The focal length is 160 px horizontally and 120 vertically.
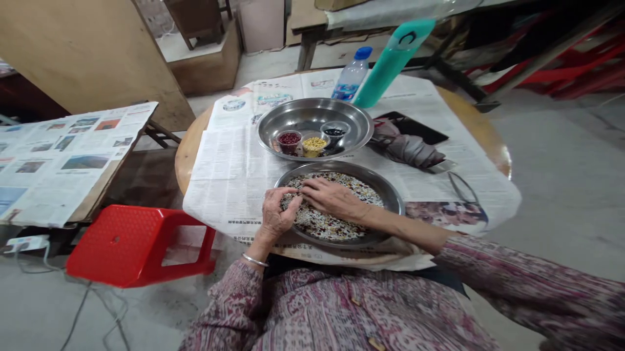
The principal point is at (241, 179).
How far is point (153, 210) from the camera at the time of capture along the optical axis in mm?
560

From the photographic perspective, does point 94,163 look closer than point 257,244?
No

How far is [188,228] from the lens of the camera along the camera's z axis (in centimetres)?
97.8

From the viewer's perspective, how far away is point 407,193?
0.352m

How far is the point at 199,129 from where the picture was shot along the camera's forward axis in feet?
1.982

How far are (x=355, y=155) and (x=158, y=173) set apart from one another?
4.340 feet

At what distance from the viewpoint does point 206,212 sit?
1.372 feet

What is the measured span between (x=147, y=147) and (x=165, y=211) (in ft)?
4.127

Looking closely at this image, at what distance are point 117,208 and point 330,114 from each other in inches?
32.08

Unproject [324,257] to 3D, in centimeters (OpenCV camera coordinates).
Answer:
(16.8, 21.1, 31.7)

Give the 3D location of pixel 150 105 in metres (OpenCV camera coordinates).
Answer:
(-0.532, -0.575, 0.910)

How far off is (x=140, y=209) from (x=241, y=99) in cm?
68.9

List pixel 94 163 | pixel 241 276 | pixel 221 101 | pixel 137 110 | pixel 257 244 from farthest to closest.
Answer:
1. pixel 137 110
2. pixel 94 163
3. pixel 221 101
4. pixel 257 244
5. pixel 241 276

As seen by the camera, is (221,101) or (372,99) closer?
(372,99)

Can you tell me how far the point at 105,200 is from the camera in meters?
0.772

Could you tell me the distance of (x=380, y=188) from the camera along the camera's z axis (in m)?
0.341

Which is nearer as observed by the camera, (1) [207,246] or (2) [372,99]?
(2) [372,99]

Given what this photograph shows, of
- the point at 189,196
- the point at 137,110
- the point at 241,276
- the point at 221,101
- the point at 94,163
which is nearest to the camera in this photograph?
the point at 241,276

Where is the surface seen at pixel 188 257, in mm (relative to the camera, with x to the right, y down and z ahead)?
(-302, 597, 890)

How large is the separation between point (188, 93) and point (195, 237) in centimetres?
201.5

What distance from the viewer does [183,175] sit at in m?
0.502

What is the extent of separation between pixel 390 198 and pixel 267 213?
0.262 metres

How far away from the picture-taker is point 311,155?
0.414 meters
